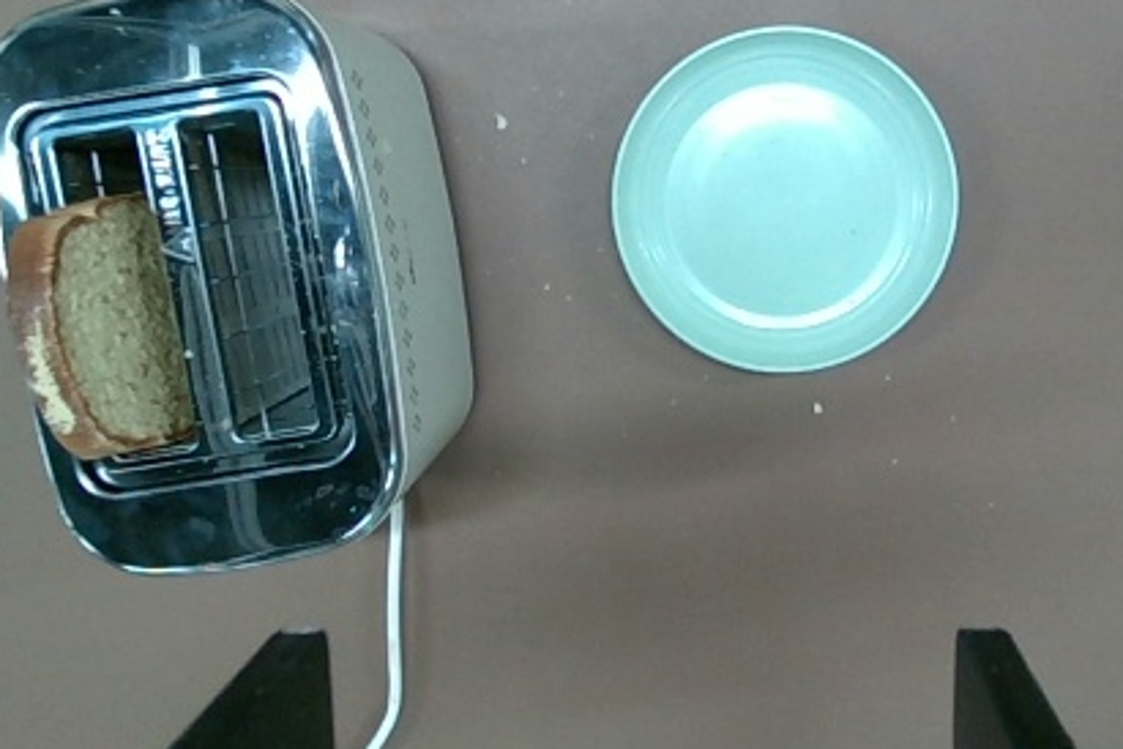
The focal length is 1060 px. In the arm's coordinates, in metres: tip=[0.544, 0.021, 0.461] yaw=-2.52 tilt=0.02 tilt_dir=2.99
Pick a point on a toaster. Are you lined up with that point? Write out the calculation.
Toaster: at (277, 138)
Going straight down, the gripper lands at: (684, 277)
Offset right in the picture ≈ -0.164 m
Offset up in the picture ≈ 0.083 m
Picture right, in the arm's axes = (cos(yaw), sin(yaw)) = (cos(-2.52), sin(-2.52)) = (-0.813, -0.582)
Picture up, in the arm's axes = (-sin(yaw), cos(yaw)) = (0.582, -0.813)
Move = offset right × picture right + offset up × picture up = -0.164 × (-0.813, -0.582) + 0.083 × (0.582, -0.813) = (0.182, 0.028) m
Goal = tip + move = (0.544, 0.021) + (0.182, 0.028) = (0.726, 0.049) m
Distance to move = √(0.182² + 0.028²) = 0.184 m
Lined up (within 0.02 m)? 0.184 ≥ 0.02, so no
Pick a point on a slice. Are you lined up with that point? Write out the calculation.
Slice: at (88, 282)
Going straight down, the gripper lands at: (684, 277)
Offset right in the picture ≈ -0.233 m
Offset up in the picture ≈ 0.028 m
Picture right, in the arm's axes = (cos(yaw), sin(yaw)) = (cos(-2.52), sin(-2.52)) = (-0.813, -0.582)
Picture up, in the arm's axes = (-sin(yaw), cos(yaw)) = (0.582, -0.813)
Move = offset right × picture right + offset up × picture up = -0.233 × (-0.813, -0.582) + 0.028 × (0.582, -0.813) = (0.206, 0.113) m
Goal = tip + move = (0.544, 0.021) + (0.206, 0.113) = (0.750, 0.134) m
Distance to move = √(0.206² + 0.113²) = 0.235 m
Lined up (within 0.02 m)? 0.235 ≥ 0.02, so no
